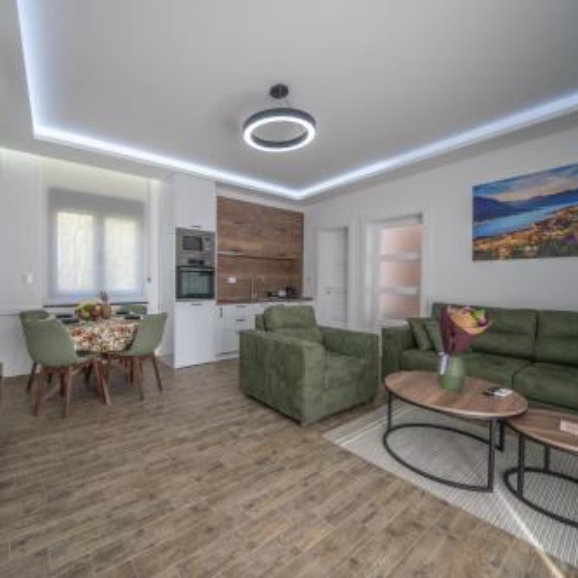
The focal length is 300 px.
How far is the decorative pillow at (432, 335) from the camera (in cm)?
334.2
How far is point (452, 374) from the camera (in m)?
2.143
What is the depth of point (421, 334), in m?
3.404
